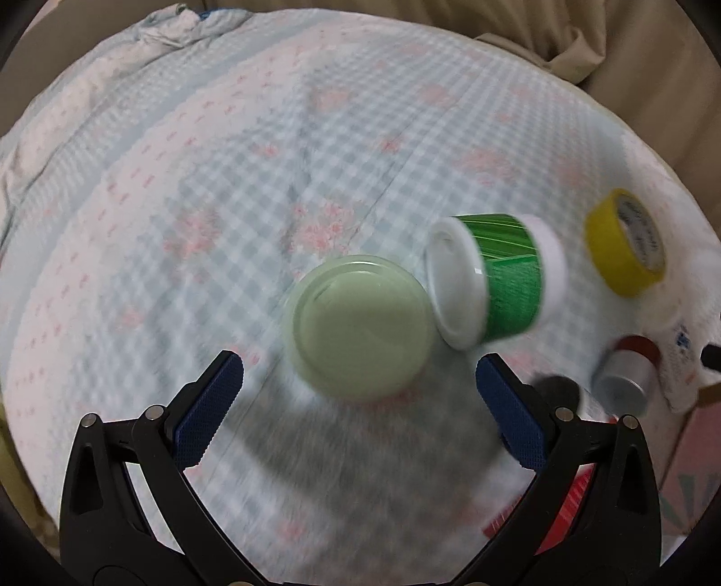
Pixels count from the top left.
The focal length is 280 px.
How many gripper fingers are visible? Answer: Two
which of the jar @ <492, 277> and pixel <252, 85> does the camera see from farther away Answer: Pixel <252, 85>
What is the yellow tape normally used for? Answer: Sticking things together
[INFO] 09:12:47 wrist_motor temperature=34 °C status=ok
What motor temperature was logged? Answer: 34 °C
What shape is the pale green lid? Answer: Round
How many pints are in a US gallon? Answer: There are eight pints in a US gallon.
